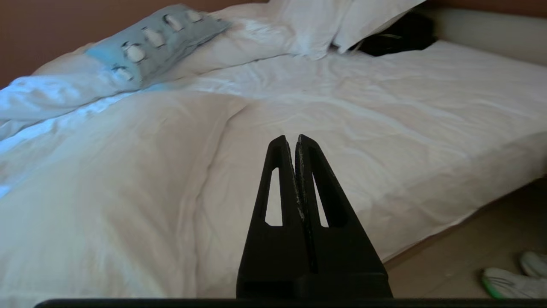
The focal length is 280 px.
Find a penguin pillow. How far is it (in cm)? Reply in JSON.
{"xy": [141, 51], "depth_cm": 116.4}
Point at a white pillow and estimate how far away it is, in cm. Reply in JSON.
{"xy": [373, 14], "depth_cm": 120.4}
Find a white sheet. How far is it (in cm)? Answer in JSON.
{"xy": [424, 120], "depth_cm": 81.6}
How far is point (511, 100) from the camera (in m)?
0.84
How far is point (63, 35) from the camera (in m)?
2.06
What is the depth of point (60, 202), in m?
0.46
